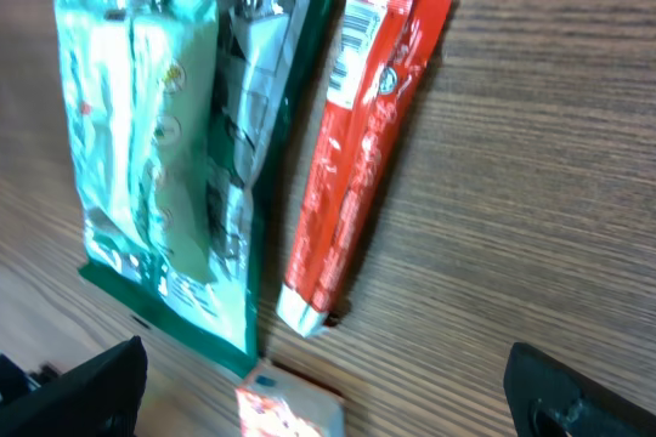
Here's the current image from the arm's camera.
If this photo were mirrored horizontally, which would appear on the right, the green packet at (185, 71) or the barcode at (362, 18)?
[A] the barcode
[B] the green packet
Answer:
[B] the green packet
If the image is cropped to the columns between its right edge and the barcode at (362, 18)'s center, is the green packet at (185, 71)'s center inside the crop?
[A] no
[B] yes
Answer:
[A] no
